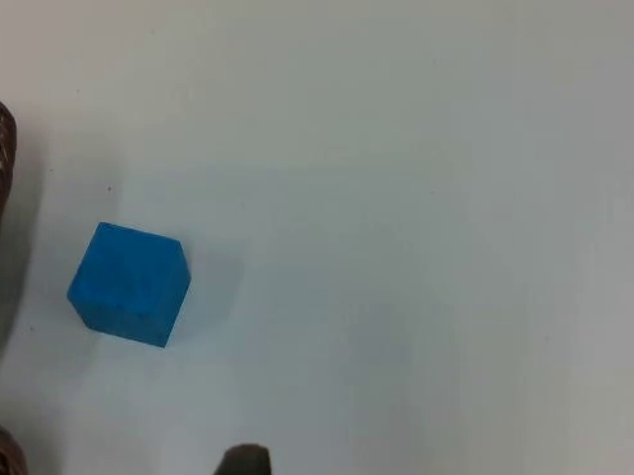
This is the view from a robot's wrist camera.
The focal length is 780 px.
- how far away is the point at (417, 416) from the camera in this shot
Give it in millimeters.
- 439 millimetres.
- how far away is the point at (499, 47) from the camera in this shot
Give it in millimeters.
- 583 millimetres.
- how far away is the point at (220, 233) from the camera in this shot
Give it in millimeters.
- 499 millimetres.
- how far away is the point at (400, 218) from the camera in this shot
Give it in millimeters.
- 507 millimetres.
